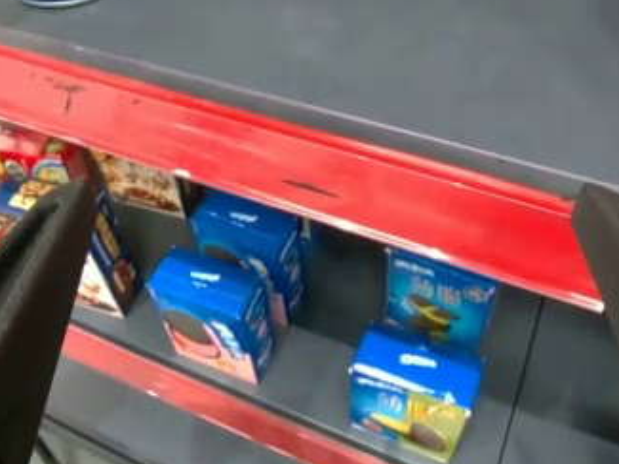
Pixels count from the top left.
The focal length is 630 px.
Edge to edge, the cracker box located at (210, 295) spans 0.122 meters.
The cracker box located at (210, 295) has a depth from the camera of 0.537 meters.
